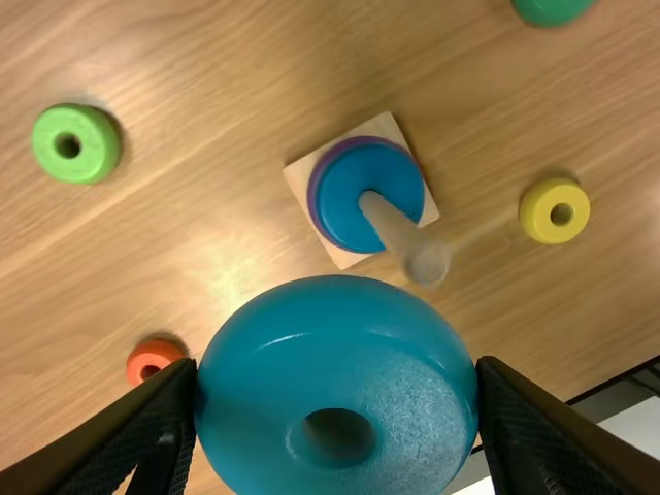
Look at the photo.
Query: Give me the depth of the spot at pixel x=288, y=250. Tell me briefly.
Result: Approximately 30.9 cm.
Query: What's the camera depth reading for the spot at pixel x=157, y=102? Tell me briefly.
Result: The spot at pixel x=157, y=102 sits about 27.5 cm away.
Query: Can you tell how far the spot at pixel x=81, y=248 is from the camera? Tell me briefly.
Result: It's about 29.9 cm away.
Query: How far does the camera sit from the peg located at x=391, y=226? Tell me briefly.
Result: Close to 16.0 cm.
